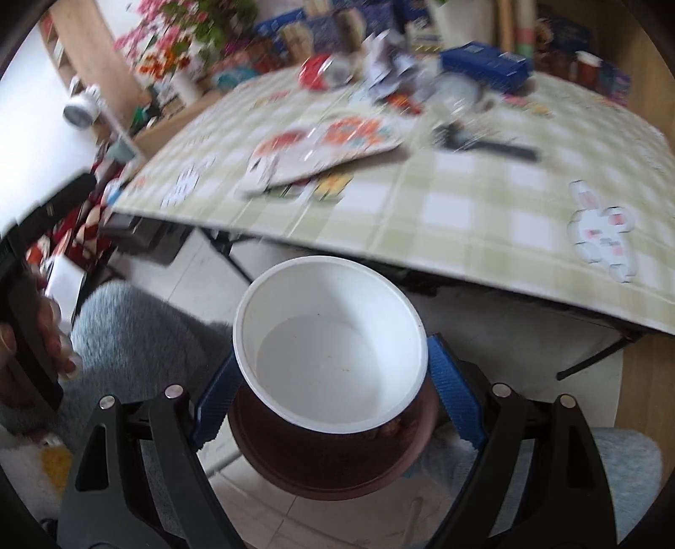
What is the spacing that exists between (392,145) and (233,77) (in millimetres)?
798

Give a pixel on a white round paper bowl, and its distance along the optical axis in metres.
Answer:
(331,346), 0.125 metres

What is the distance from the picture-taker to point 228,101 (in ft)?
1.687

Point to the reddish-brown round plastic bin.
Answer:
[333,460]

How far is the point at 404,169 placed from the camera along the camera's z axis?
20.0cm

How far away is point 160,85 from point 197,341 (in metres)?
1.673

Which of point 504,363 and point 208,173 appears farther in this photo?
point 504,363

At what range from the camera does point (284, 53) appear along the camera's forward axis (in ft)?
2.350

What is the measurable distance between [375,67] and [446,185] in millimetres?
204

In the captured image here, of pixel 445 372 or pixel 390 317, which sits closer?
pixel 445 372

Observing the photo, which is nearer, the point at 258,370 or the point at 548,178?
the point at 258,370

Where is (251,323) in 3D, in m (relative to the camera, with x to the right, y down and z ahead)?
(-0.036, 0.022, 0.103)

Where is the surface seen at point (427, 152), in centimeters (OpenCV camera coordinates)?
(8.0, -10.6, 20.7)

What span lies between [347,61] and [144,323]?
0.474 m

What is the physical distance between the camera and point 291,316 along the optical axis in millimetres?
127

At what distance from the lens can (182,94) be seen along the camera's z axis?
0.872 m

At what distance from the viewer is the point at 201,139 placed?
0.396m

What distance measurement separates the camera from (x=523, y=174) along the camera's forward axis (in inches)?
6.64

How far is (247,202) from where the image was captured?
0.230m
